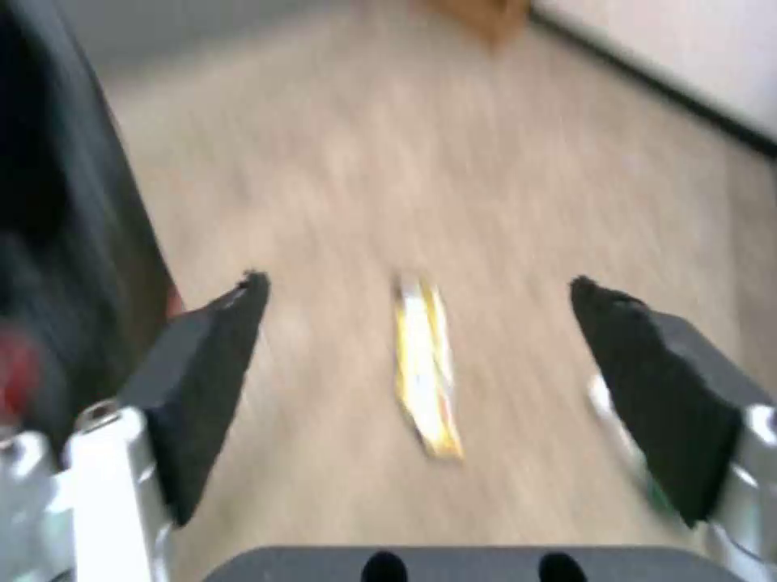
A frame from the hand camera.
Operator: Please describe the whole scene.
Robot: A gripper with two dark fingers is held open above a beige surface, with a long, narrow item in view between them. Another item is partly hidden behind the right finger, and a large dark object stands on the left. The picture is blurry, with a pale area bordered by a dark strip at the upper right.
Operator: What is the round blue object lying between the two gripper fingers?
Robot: The object between the fingers is not round and blue; it is long, narrow, and yellow and white.
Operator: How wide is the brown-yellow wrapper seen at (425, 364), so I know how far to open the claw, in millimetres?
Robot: The breadth of the brown-yellow wrapper seen at (425, 364) is about 83mm.
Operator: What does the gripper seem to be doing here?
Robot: Probably picking up a small item
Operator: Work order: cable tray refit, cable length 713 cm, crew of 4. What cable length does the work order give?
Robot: The work order gives a cable length of 713 cm.
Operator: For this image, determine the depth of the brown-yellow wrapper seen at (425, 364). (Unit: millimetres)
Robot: In camera coordinates, the brown-yellow wrapper seen at (425, 364) has a depth of 546mm.
